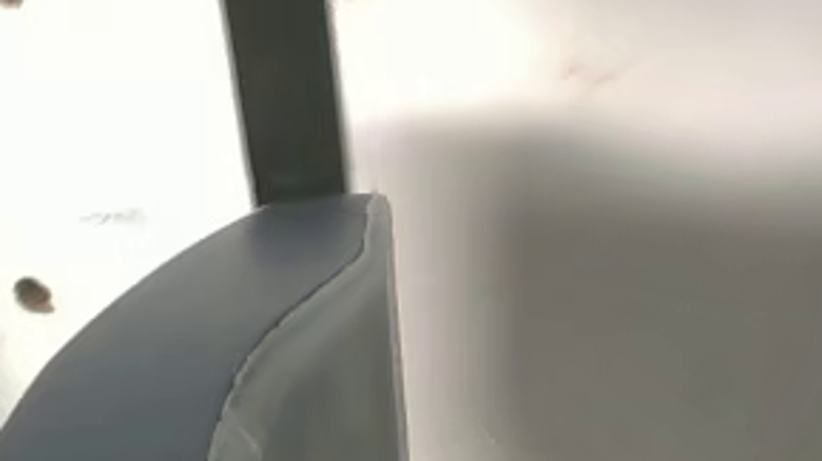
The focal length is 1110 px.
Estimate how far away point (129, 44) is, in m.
0.200
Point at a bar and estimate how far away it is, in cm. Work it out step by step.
Position in the image: (280, 52)
Opposite edges: (231, 60), (333, 50)
Size in pixels = √((333 - 231)² + (60 - 50)²) = 102 px
Actual size ≈ 1.9 cm
Distance from the camera = focal length × actual size / size in pixels = 1110 × 1.9 / 102 = 20.7 cm
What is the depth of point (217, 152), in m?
0.208
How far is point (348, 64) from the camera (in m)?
0.194
